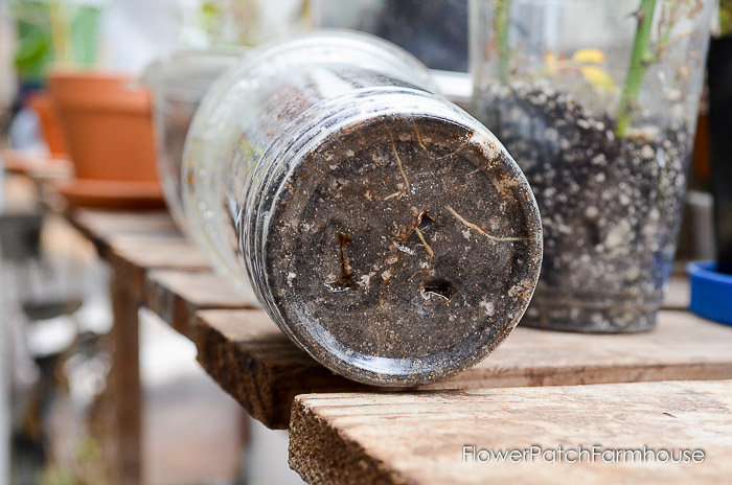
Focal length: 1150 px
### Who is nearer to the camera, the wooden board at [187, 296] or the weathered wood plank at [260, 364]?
The weathered wood plank.

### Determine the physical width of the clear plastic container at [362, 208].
9.9 cm.

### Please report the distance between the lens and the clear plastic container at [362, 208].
29.5 cm.

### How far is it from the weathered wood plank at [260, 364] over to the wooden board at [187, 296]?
8.4 cm.

